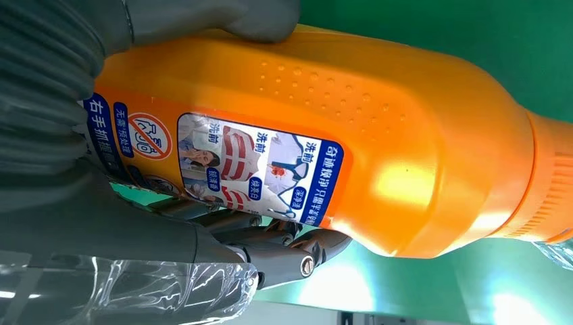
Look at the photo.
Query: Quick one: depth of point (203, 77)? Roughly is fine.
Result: around 0.12 m
